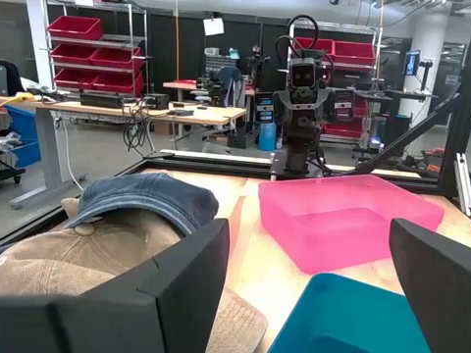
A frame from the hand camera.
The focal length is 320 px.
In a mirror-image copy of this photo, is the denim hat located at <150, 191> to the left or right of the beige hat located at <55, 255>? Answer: Left.
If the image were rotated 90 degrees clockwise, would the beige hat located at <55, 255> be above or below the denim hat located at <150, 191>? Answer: Above.
